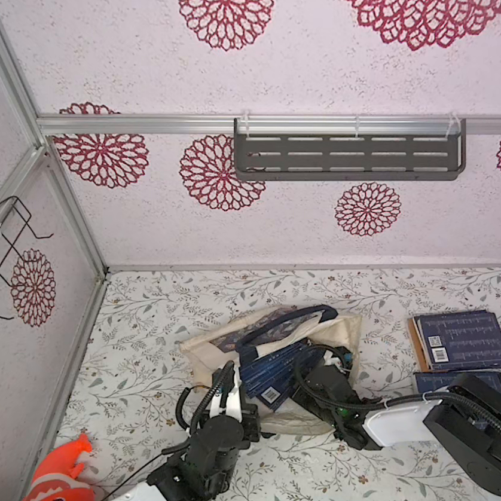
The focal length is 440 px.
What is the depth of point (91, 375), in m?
1.020
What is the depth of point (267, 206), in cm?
113.4
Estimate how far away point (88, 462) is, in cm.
89.6
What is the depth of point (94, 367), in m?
1.034
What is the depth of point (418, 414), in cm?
59.7
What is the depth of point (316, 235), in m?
1.210
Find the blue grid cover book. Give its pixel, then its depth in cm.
(474, 339), 101.4 cm
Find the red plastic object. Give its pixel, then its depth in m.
(57, 494), 0.766 m
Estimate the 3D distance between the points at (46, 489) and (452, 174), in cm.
99.2
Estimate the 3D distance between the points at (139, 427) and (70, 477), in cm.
16.1
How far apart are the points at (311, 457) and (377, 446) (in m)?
0.217
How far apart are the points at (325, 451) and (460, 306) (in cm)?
54.1
